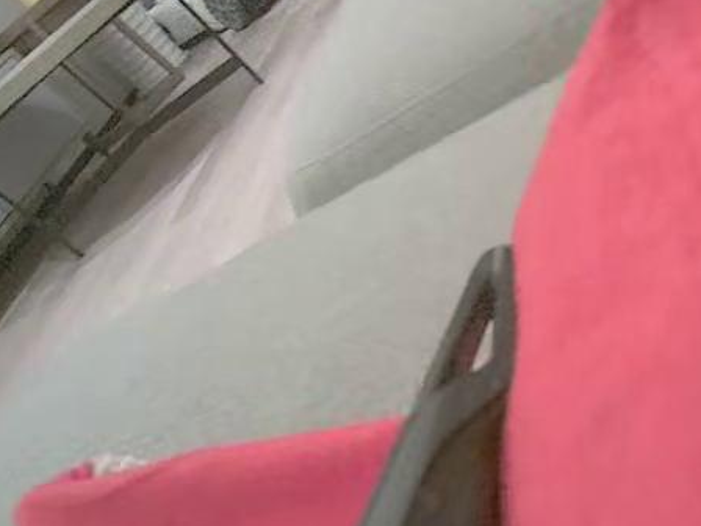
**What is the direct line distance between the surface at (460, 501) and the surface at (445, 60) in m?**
0.52 m

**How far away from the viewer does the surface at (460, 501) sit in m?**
0.07 m

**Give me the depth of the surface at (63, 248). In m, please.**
2.61 m

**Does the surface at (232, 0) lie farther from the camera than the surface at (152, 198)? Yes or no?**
yes

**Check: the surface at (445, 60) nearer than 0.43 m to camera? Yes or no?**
no

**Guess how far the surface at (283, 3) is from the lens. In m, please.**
3.16 m

